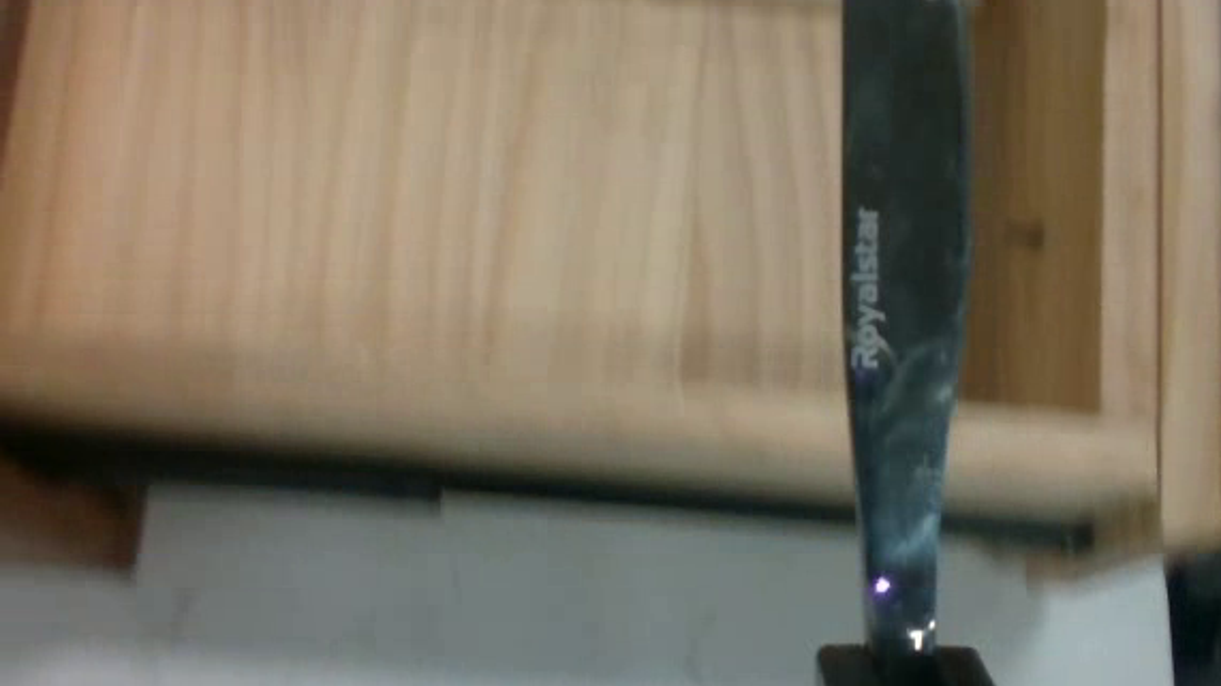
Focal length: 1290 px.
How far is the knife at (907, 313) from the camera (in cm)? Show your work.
True size ≈ 1.5 cm
Opposite edges: (845, 313), (965, 313)
Size in the image = 965 - 845 = 120 px
Distance = focal length × true size / size in the image = 1290 × 1.5 / 120 = 16.1 cm
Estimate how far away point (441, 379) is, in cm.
32.3
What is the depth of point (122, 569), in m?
0.408
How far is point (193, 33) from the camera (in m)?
0.433
